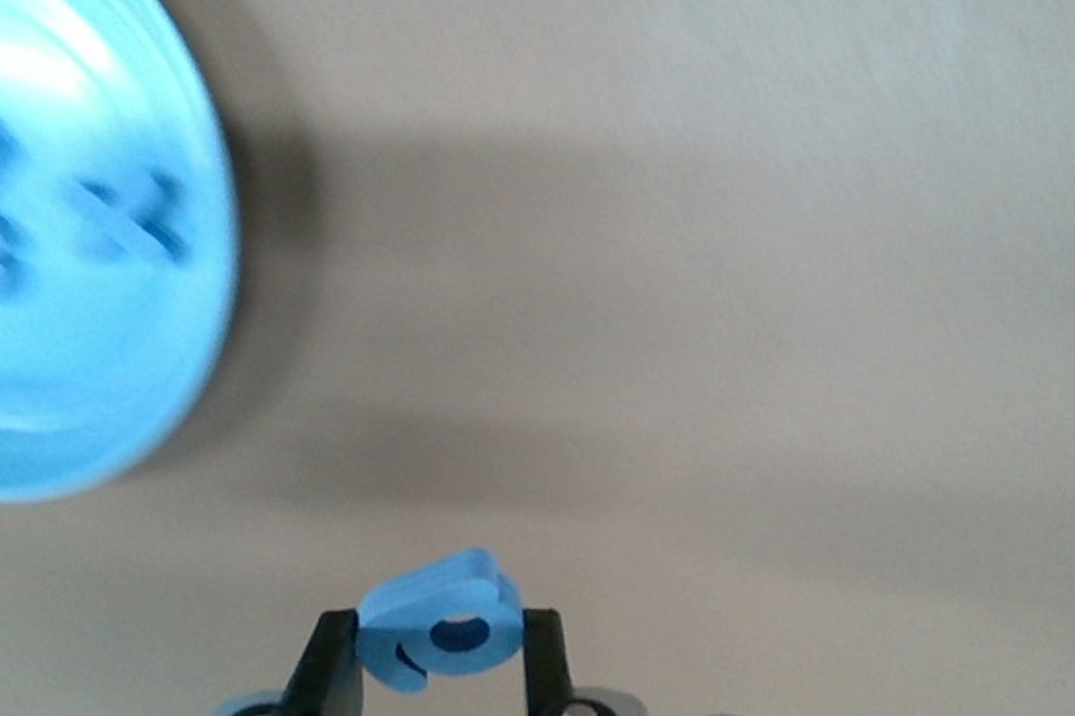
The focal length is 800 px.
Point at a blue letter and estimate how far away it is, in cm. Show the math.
Location: (440, 616)
Opposite edges: (357, 658), (516, 594)
Apparent size = sqrt((516 - 357)^2 + (658 - 594)^2) = 171 px
True size ≈ 3.2 cm
Distance from the camera = focal length * true size / apparent size = 800 * 3.2 / 171 = 15.0 cm
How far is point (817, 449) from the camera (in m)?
0.249
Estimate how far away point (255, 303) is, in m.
0.258
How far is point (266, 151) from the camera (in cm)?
24.3
